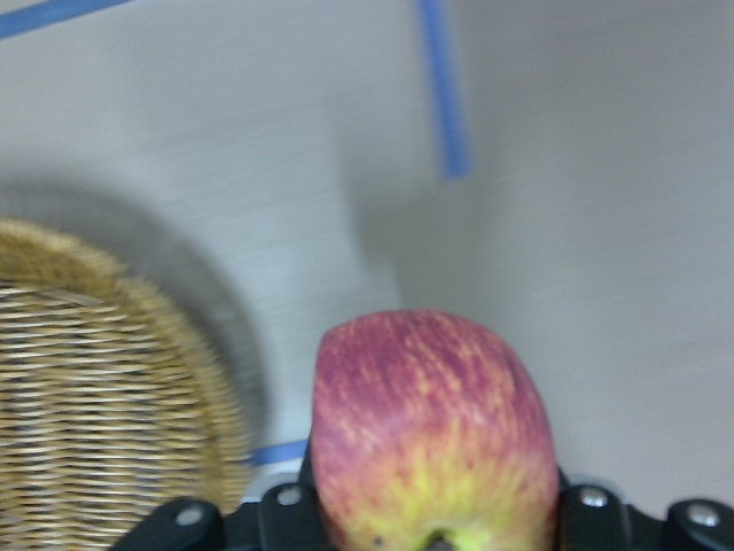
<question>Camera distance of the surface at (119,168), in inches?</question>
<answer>9.8 inches</answer>
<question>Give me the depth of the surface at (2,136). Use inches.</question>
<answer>9.7 inches</answer>
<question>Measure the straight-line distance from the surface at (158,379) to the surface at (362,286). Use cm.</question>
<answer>11.1 centimetres</answer>
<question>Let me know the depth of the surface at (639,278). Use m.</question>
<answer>0.260 metres</answer>
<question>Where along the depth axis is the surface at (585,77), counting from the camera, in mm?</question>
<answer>242 millimetres</answer>
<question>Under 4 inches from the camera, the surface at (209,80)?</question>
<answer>no</answer>
